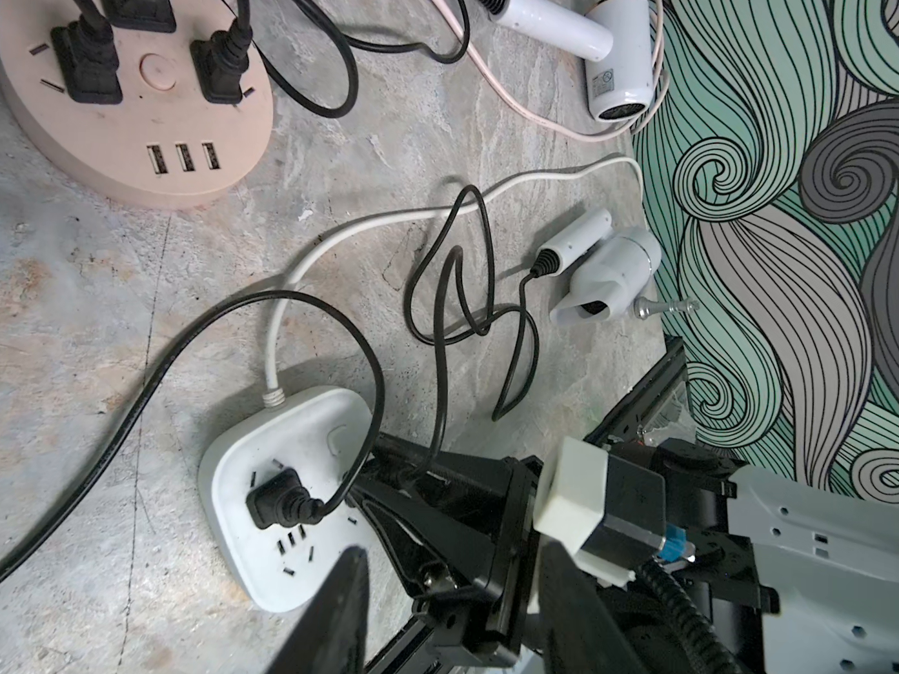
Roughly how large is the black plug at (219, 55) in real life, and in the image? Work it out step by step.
Actual span ≈ 3.3 cm
Edge pixels: (214, 102), (223, 30)
Apparent span = √((223 - 214)² + (102 - 30)²) = 73 px
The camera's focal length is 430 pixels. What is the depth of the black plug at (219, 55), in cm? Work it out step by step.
Distance = focal length × actual span / apparent span = 430 × 3.3 / 73 = 19.4 cm
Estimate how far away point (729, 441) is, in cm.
71.8
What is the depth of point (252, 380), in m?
0.255
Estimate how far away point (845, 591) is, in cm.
23.9
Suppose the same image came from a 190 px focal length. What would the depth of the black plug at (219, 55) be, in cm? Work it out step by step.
Distance = focal length × actual span / apparent span = 190 × 3.3 / 73 = 8.6 cm
